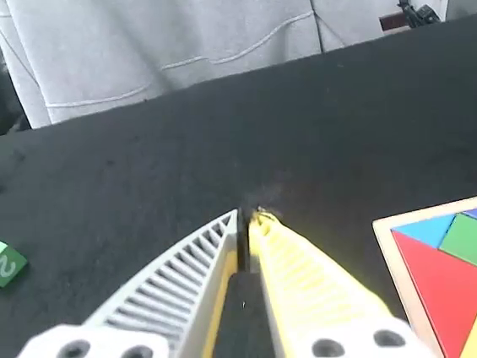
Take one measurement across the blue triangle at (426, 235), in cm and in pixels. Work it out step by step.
Actual size ≈ 1.8 cm
Edges: (423, 221), (429, 244)
Size in the image = √((429 − 423)² + (244 − 221)²) = 24 px
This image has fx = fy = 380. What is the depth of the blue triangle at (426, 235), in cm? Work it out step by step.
Distance = focal length × actual size / size in the image = 380 × 1.8 / 24 = 28.5 cm
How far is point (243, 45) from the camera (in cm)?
74.4
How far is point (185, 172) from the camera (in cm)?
39.4
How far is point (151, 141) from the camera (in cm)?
44.5
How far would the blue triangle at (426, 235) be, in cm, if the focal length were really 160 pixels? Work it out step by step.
Distance = focal length × actual size / size in the image = 160 × 1.8 / 24 = 12.0 cm
